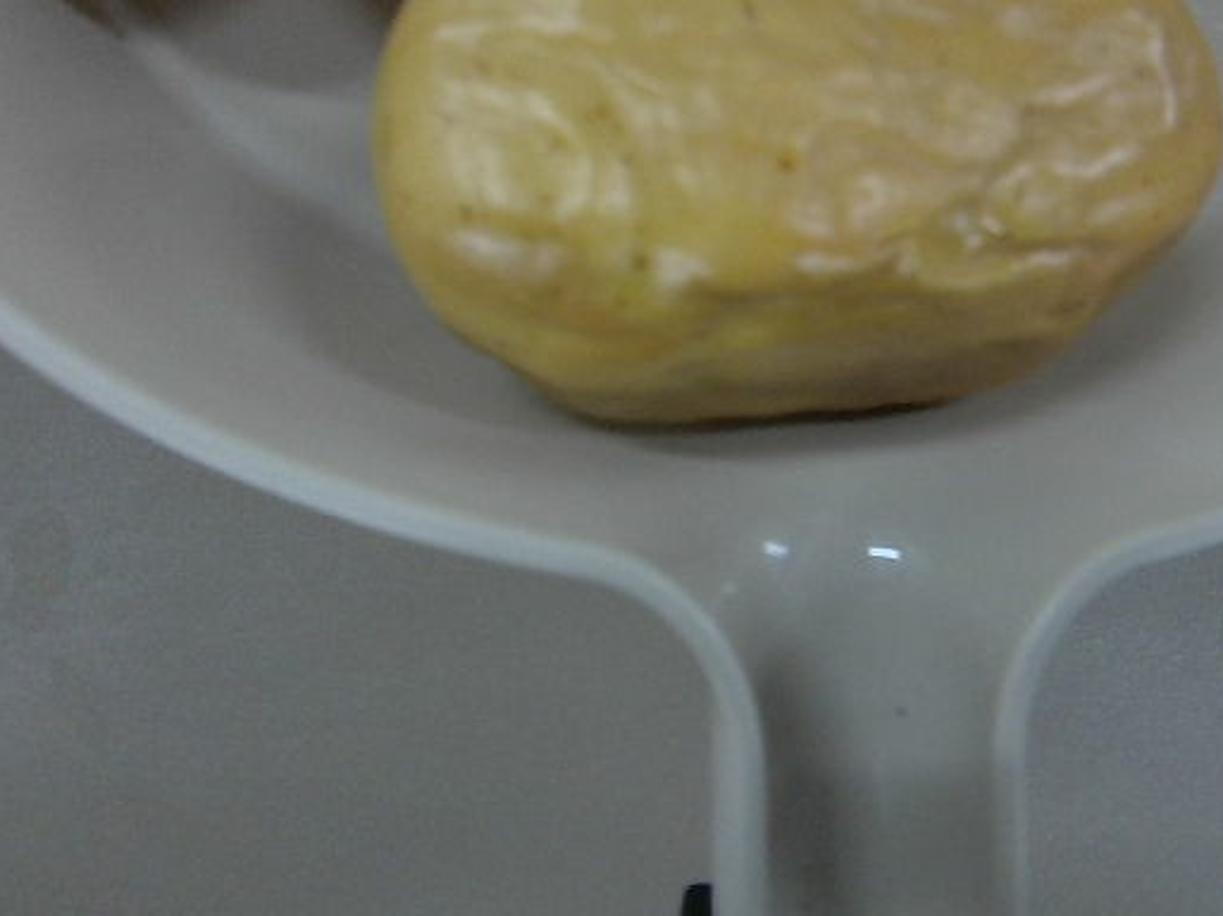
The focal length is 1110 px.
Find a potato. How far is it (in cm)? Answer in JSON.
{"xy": [809, 127], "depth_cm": 10.0}
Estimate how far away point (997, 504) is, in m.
0.122
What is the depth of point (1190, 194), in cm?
12.0
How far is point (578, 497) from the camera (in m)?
0.114
